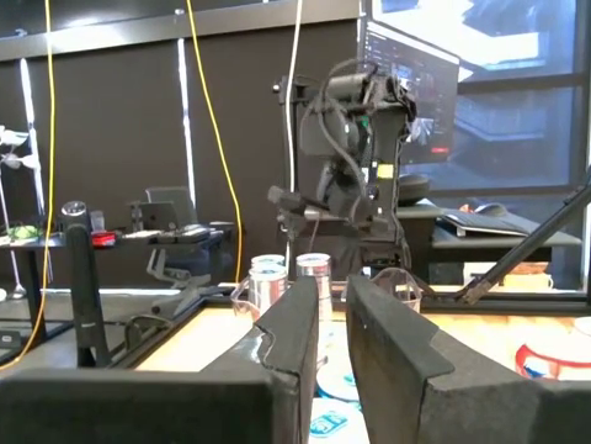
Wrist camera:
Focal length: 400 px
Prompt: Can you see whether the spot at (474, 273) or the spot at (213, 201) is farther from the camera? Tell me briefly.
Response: Looks like the spot at (213, 201).

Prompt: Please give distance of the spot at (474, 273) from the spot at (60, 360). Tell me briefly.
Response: Around 2.36 m, point to point.

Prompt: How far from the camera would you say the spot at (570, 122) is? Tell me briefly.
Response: Roughly 2.94 m.

